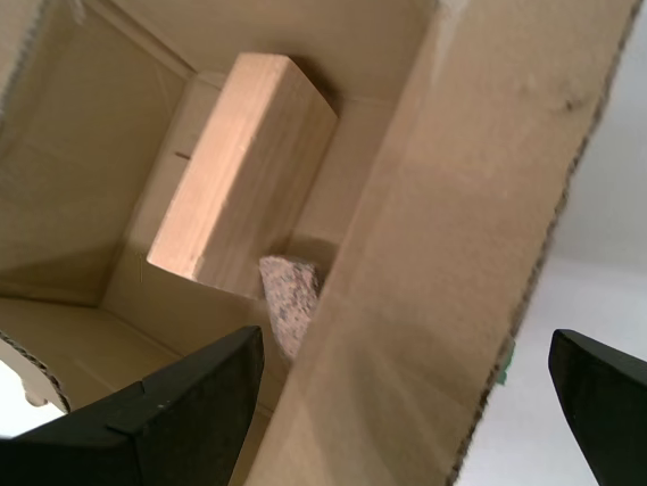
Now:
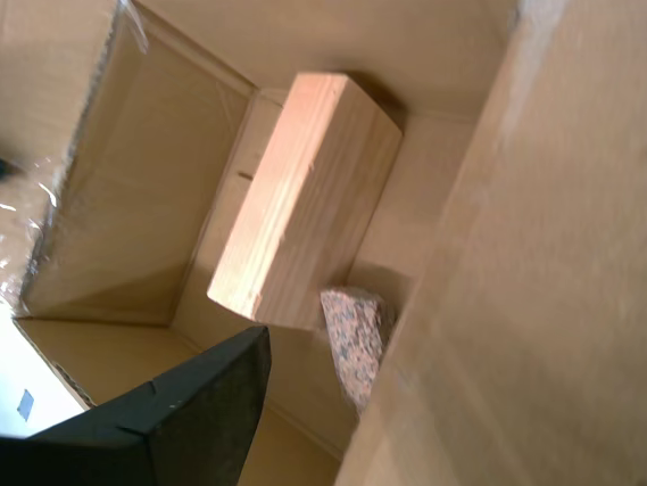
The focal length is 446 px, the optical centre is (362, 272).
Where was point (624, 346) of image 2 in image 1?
moved
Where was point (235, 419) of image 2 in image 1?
on the gripper
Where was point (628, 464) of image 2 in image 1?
on the gripper
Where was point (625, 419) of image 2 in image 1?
on the gripper
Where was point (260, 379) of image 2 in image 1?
on the gripper
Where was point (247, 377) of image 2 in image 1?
on the gripper
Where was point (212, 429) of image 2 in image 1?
on the gripper
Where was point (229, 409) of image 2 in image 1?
on the gripper
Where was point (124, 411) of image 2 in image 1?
on the gripper
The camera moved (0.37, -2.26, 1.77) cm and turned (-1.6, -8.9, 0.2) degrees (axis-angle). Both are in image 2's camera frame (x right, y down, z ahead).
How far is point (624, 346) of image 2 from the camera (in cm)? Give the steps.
In image 1: it moved, so can't triangulate
Depth by eye ~ 6.1 cm
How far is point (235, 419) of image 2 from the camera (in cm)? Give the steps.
In image 1: it moves with the camera, so can't triangulate
Depth by eye ~ 8.6 cm
